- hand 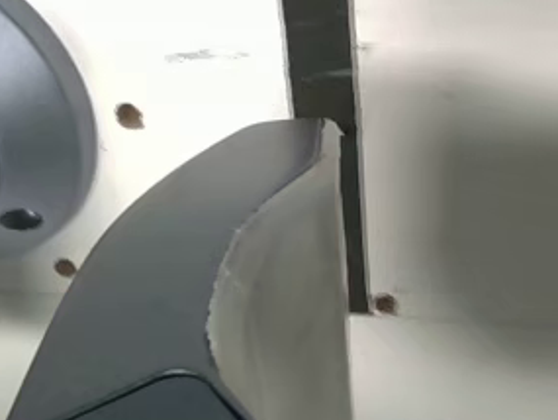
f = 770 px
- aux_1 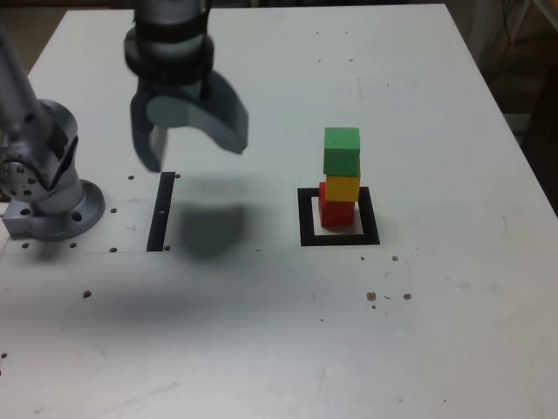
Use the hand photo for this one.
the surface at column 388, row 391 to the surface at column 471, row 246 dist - 7.0 centimetres
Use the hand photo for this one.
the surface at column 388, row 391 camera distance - 27.7 centimetres
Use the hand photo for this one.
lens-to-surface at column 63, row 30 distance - 23.1 centimetres
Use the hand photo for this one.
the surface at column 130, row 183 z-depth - 25.5 centimetres
